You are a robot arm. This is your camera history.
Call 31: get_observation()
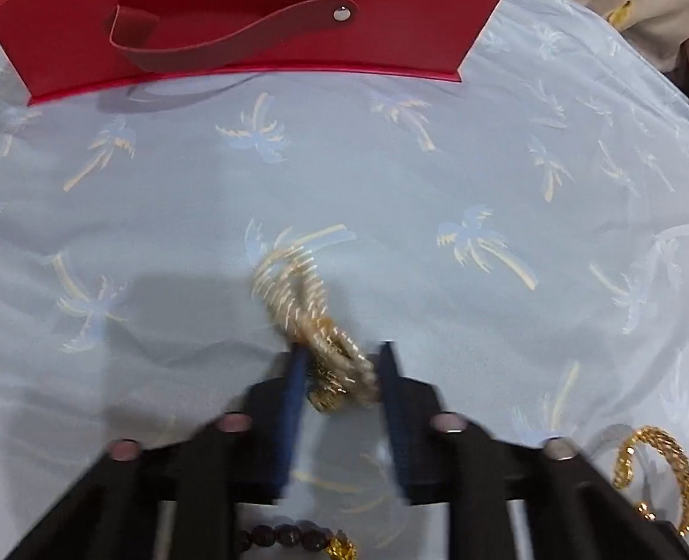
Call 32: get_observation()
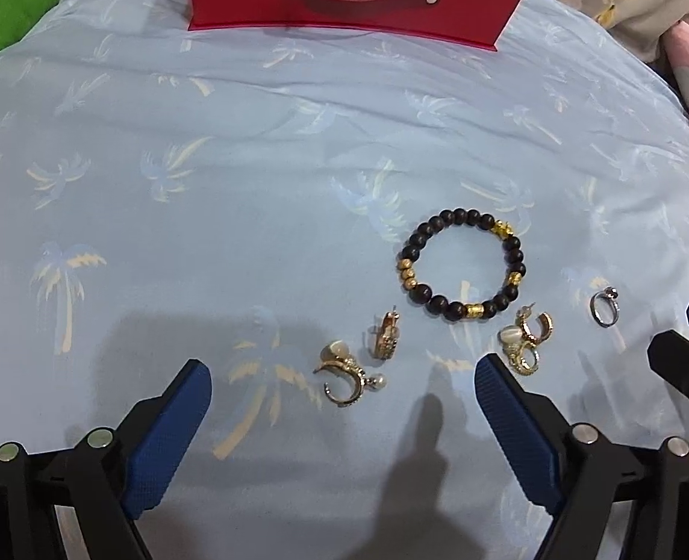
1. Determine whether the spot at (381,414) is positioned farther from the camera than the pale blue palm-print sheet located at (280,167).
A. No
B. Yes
A.
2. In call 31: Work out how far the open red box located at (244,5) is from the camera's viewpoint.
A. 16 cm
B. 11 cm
A.
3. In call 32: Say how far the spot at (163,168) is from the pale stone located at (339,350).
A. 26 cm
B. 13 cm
B.
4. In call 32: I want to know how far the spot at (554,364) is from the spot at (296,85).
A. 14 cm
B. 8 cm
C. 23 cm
C.
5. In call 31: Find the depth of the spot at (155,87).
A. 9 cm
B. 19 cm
B.
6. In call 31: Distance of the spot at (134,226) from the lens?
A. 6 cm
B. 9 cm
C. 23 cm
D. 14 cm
D.
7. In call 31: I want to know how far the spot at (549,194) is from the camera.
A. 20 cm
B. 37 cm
A.
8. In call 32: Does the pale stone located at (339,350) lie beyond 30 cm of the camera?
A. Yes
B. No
B.
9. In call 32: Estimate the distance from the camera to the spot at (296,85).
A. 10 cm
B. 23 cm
B.
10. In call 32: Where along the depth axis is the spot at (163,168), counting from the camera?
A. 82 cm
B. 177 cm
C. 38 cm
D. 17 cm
D.
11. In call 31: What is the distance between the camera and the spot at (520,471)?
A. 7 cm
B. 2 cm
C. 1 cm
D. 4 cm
A.
